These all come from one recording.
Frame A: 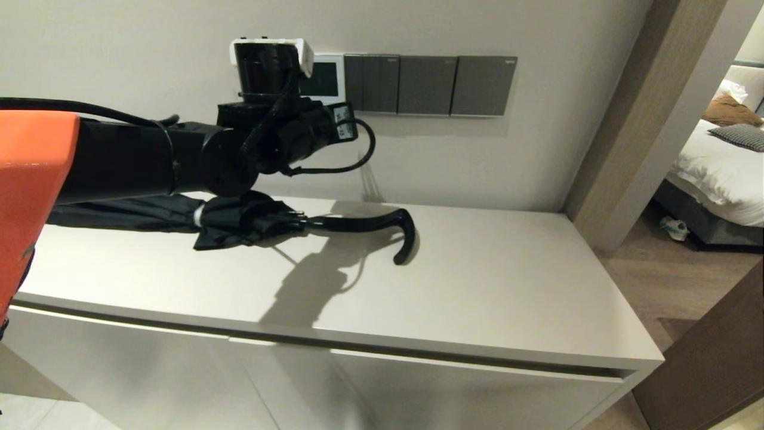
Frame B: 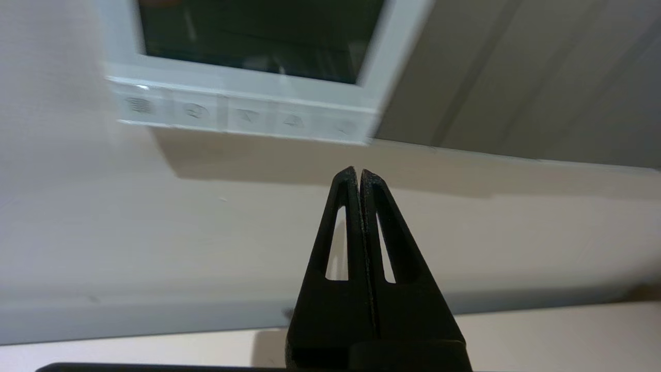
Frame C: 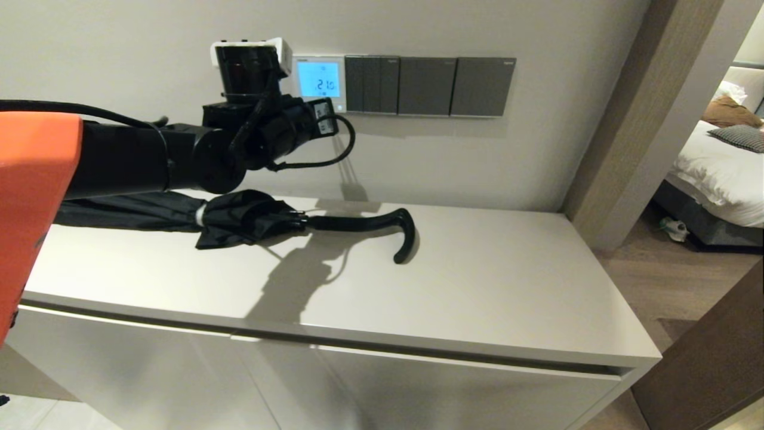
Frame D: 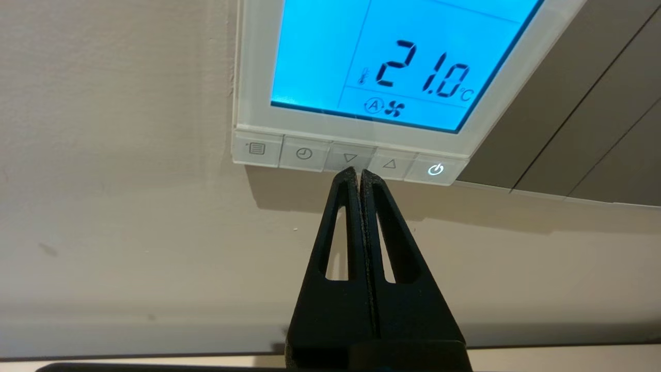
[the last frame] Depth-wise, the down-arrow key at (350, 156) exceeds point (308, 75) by 0.024 meters.
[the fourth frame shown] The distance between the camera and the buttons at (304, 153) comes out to 0.117 meters.
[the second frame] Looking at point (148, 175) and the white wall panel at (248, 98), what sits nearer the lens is the white wall panel at (248, 98).
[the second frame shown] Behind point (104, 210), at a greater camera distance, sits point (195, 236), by 0.029 meters.
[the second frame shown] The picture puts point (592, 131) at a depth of 0.151 meters.
